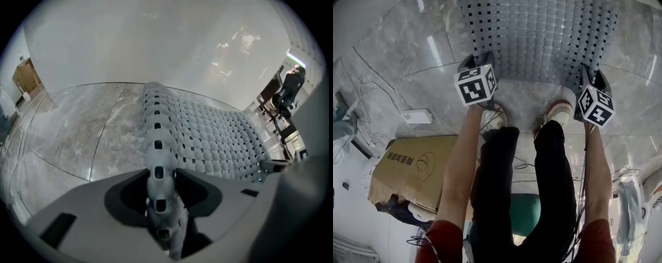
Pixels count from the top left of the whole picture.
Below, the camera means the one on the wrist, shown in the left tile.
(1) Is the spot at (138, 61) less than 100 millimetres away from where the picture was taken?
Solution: no
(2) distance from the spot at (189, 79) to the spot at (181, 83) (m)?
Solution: ~0.040 metres
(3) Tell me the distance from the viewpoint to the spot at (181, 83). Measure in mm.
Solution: ~288 millimetres
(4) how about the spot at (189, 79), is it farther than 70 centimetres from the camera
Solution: no
